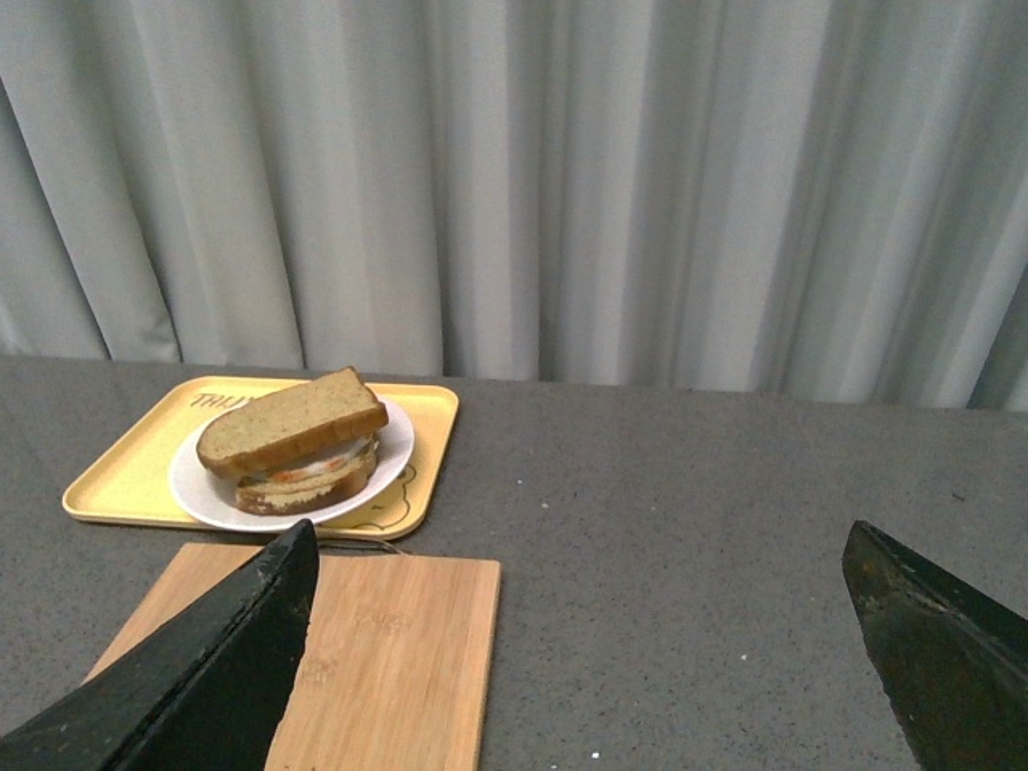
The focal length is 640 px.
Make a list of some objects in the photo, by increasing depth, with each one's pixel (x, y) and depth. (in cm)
- wooden cutting board: [392, 673]; 38.4 cm
- sandwich: [307, 447]; 49.7 cm
- white plate: [209, 498]; 50.3 cm
- yellow tray: [127, 484]; 56.5 cm
- gray curtain: [816, 199]; 63.2 cm

